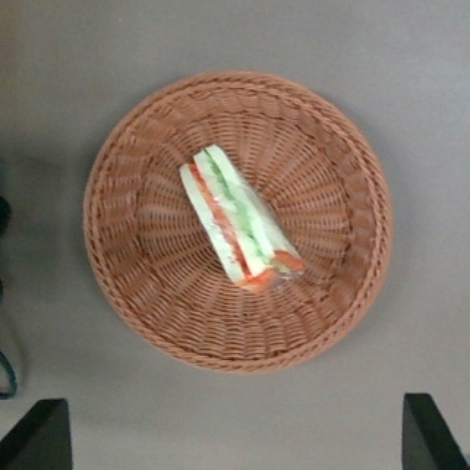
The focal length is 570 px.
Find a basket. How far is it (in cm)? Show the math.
Position in the image: (293, 147)
Opposite edges: (84, 222), (391, 222)
Span in pixels = 391 − 84 = 307 px
Real span ≈ 29.2 cm
Depth = focal length × real span ÷ span in pixels = 570 × 29.2 ÷ 307 = 54.2 cm
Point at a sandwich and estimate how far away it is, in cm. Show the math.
Position in the image: (258, 256)
Opposite edges: (210, 238), (264, 203)
Span in pixels = √((264 − 210)² + (238 − 203)²) = 64 px
Real span ≈ 5.9 cm
Depth = focal length × real span ÷ span in pixels = 570 × 5.9 ÷ 64 = 52.5 cm
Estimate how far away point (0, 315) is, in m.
0.61
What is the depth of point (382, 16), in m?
0.55
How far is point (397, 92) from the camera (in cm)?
56.8
